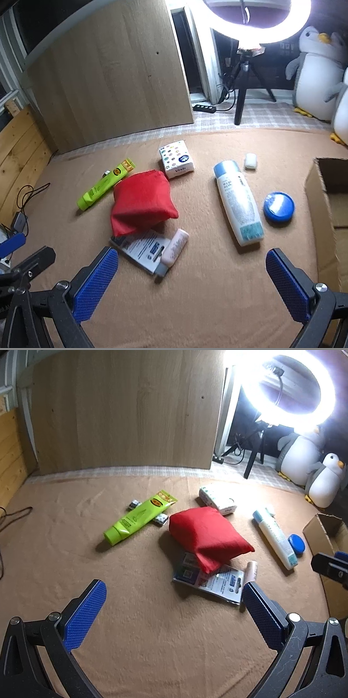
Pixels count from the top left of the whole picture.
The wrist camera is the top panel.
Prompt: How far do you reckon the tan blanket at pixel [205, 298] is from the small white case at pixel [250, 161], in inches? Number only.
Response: 9.6

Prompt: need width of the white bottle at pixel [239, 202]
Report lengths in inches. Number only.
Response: 1.9

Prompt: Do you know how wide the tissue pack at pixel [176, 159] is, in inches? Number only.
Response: 2.1

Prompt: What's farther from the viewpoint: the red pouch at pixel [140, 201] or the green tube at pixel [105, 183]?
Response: green tube

